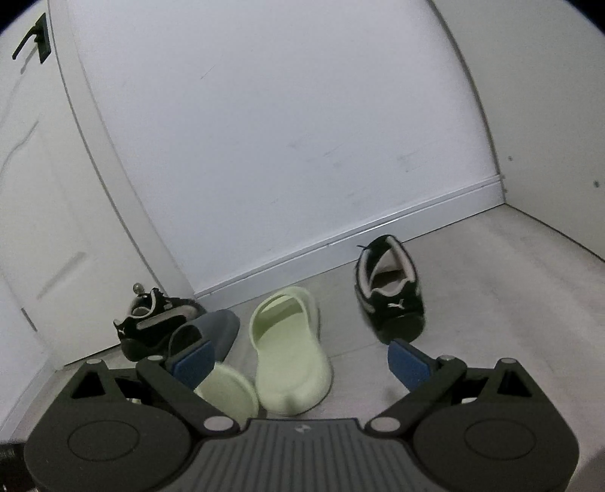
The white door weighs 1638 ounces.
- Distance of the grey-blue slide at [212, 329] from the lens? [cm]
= 44.1
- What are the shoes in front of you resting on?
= They are resting on a light grey floor near a white wall.
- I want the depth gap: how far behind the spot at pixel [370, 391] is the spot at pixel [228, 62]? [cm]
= 13.1
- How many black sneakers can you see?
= Two black sneakers.
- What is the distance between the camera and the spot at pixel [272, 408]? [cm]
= 30.1
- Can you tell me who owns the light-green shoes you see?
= I can't tell who owns the light-green shoes from what I see.
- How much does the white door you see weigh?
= 1638 ounces.
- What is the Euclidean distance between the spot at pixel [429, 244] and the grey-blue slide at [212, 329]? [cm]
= 42.5
